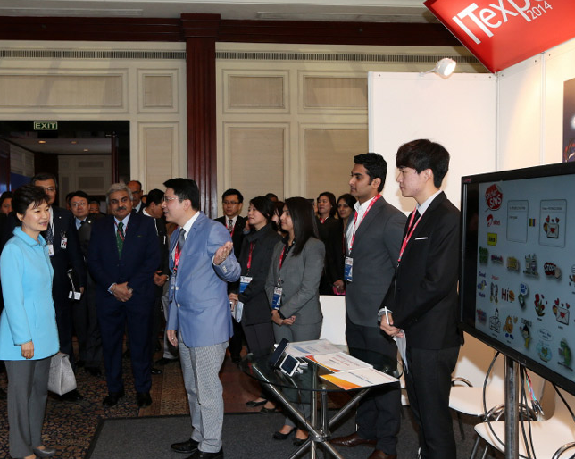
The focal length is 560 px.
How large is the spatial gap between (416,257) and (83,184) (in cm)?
646

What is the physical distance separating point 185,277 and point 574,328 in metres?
2.09

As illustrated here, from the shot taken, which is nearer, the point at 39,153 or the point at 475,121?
the point at 475,121

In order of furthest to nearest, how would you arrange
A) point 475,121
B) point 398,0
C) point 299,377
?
point 398,0 → point 475,121 → point 299,377

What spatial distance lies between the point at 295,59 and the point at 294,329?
461 cm

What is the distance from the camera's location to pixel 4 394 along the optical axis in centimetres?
423

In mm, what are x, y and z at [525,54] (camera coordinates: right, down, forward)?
(1530, -1122, 3553)

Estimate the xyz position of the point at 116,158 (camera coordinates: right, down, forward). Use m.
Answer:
(-2.15, -0.89, 7.04)

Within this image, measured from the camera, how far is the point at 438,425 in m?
2.41

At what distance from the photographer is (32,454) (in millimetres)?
3069

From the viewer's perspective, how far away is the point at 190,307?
9.71ft

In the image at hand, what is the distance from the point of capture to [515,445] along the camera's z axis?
1.77m

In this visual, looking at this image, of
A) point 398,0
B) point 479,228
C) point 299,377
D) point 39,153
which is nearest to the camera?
point 479,228

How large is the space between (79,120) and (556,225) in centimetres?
655

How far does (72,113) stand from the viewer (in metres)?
6.89

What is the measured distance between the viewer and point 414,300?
2369mm

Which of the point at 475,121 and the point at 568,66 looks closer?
the point at 568,66

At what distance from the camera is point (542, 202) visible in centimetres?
143

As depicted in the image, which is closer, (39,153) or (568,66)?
(568,66)

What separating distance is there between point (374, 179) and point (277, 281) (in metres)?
0.88

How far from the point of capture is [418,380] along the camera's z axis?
2448mm

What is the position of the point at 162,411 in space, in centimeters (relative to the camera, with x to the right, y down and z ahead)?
(-88, 128, 395)

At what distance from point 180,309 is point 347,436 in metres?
1.27
